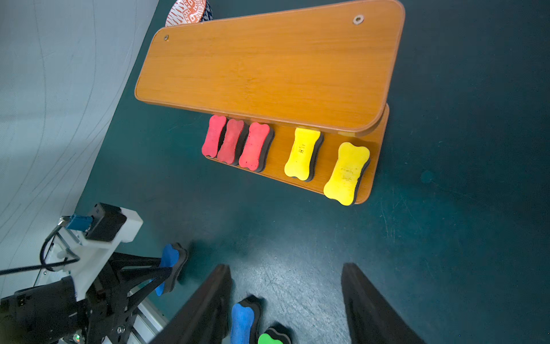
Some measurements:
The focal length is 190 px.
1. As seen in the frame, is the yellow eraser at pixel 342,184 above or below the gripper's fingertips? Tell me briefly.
In the frame, the yellow eraser at pixel 342,184 is above the gripper's fingertips.
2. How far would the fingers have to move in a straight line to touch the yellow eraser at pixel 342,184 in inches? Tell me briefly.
Close to 6.4 in.
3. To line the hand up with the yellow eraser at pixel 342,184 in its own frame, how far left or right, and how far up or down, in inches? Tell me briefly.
Shift 2.9 in to the right and 1.3 in down.
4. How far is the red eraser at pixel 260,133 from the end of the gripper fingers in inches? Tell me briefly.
About 9.2 in.
